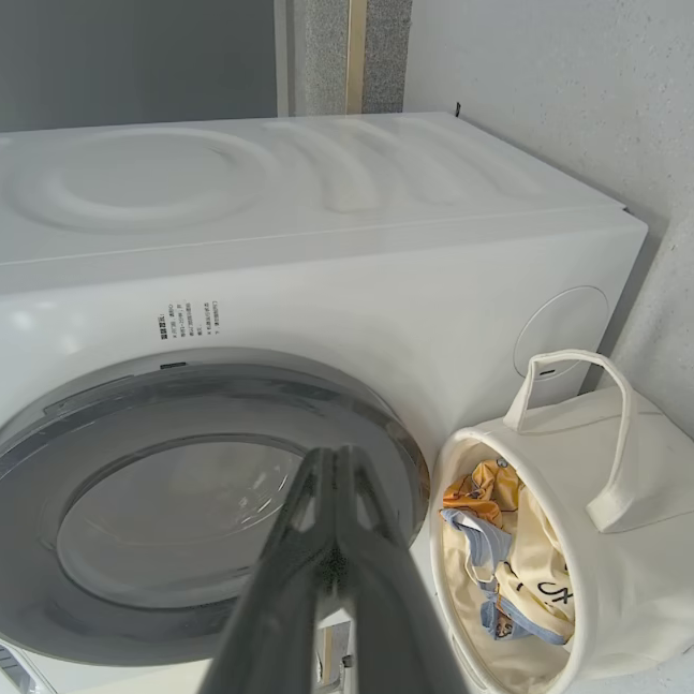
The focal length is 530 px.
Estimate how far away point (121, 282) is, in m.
0.39
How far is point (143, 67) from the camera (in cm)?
95.0
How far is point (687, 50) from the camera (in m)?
0.47
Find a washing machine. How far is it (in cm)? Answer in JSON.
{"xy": [23, 341], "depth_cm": 39.6}
